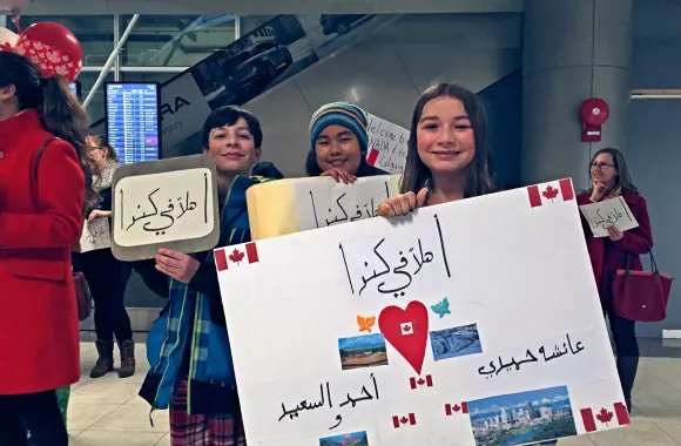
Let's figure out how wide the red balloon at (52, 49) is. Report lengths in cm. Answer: 28.9 centimeters
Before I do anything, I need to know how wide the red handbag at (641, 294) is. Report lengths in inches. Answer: 13.7 inches
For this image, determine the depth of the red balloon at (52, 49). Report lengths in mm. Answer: 3490 millimeters
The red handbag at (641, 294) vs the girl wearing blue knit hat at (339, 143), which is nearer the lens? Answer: The girl wearing blue knit hat
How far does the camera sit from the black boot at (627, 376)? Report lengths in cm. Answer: 423.4 centimeters
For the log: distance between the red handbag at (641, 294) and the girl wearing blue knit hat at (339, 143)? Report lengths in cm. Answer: 198.7 centimeters
